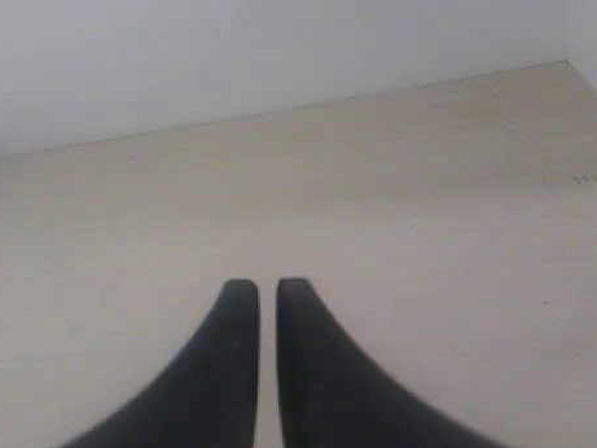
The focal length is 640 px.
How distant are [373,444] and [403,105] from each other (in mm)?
575

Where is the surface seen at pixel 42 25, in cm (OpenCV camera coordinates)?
(-25.4, -19.7, 61.2)

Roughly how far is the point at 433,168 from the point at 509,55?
0.590ft

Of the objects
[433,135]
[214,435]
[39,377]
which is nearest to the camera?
[214,435]

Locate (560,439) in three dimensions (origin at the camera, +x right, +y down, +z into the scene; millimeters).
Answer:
(119, 98, 309)

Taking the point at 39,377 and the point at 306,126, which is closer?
the point at 39,377

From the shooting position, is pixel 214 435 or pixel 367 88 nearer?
pixel 214 435

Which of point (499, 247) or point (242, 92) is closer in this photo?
point (499, 247)

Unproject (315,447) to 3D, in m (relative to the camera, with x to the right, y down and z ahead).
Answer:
(0.002, 0.022, 0.065)

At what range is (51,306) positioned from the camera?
46.3cm

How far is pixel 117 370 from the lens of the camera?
397mm

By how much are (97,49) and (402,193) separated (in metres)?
0.346

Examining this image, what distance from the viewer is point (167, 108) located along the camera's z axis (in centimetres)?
66.1

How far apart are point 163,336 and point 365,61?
1.137 ft

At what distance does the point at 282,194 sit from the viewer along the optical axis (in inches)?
20.75

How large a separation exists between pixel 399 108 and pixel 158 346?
33.6 centimetres

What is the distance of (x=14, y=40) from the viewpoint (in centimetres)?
62.2

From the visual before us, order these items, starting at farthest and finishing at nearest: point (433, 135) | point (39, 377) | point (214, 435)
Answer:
1. point (433, 135)
2. point (39, 377)
3. point (214, 435)

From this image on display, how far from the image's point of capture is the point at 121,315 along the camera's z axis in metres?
0.439

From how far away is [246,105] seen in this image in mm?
656

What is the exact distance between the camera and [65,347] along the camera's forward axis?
16.66 inches

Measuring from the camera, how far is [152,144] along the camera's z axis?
25.88 inches

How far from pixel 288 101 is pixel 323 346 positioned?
58.0 cm
